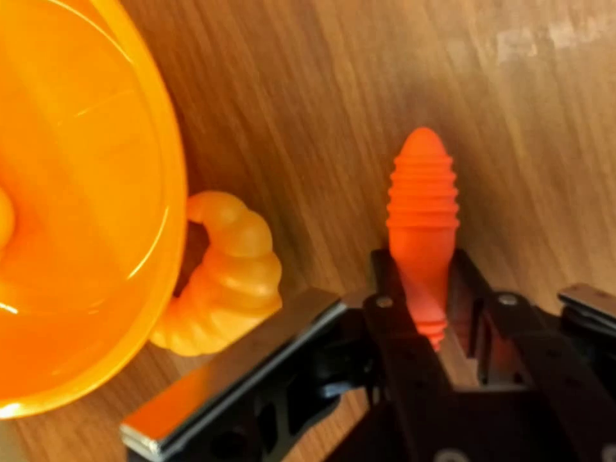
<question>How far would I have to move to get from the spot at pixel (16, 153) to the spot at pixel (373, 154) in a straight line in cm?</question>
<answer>14</answer>
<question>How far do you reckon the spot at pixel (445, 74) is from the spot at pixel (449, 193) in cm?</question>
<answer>4</answer>
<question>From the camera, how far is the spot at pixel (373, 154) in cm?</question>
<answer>17</answer>
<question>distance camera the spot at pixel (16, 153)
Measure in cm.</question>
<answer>19</answer>
